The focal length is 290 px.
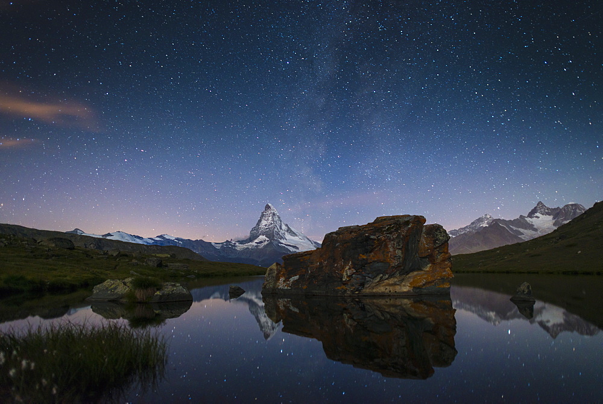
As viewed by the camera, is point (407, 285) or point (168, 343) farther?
point (407, 285)

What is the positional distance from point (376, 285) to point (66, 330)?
93.5 ft

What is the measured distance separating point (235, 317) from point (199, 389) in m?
13.2

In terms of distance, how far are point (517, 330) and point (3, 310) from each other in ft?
107

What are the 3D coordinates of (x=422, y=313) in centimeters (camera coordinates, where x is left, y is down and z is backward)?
(-819, 751, -1941)

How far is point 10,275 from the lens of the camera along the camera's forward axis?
35812 mm

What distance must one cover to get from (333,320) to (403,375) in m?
9.00

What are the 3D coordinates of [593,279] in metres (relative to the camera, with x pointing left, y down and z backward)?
(-47.59, 12.57, -46.69)

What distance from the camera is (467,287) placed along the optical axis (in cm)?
4119

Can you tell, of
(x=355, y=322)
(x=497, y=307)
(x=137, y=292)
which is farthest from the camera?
(x=137, y=292)

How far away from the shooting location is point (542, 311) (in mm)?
19078

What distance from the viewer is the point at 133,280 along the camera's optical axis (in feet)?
99.7

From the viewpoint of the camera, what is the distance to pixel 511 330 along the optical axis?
563 inches

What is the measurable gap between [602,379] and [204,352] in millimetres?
12904

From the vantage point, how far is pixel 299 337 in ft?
45.0

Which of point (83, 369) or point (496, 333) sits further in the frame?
point (496, 333)

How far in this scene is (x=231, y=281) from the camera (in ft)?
238

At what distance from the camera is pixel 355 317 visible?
18.1 metres

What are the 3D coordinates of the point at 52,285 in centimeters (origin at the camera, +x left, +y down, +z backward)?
(3298, 1101, -3791)

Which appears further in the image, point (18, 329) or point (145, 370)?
point (18, 329)

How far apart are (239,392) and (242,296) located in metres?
30.0

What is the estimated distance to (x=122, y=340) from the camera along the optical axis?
9.30 m

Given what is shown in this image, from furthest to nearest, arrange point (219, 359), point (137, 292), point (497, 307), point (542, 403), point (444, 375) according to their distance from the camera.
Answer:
1. point (137, 292)
2. point (497, 307)
3. point (219, 359)
4. point (444, 375)
5. point (542, 403)
